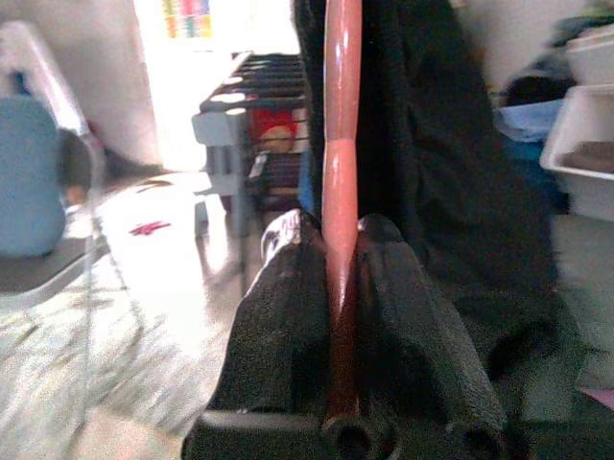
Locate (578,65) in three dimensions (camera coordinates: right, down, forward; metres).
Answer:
(0.635, -0.374, 0.906)

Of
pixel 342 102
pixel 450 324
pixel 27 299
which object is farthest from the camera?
pixel 27 299

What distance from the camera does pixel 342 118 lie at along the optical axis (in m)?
0.089

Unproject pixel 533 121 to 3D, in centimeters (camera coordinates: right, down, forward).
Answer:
(59.5, -27.3, 101.3)

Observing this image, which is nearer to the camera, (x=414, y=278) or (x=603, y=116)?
(x=414, y=278)

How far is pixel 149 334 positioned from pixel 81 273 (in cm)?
44.5

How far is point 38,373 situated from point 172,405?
1.624 feet

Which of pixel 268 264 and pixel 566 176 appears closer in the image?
pixel 268 264

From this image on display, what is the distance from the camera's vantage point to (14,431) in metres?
1.044

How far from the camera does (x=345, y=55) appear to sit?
8.7 centimetres

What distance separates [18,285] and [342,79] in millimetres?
1139

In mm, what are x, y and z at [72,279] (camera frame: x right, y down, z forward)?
(-617, 143, 1013)

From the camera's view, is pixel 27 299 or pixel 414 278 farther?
pixel 27 299

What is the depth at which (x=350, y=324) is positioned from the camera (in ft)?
0.245

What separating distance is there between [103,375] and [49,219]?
0.521 metres

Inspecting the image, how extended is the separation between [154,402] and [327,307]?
1.238 meters

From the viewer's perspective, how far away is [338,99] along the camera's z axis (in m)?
0.089

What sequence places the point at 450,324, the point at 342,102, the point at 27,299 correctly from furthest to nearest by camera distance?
the point at 27,299
the point at 342,102
the point at 450,324

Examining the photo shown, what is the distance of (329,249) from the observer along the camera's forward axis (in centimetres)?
7.9

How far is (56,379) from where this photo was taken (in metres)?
1.212

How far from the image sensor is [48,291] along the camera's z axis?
94.3 centimetres

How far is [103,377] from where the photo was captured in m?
1.213
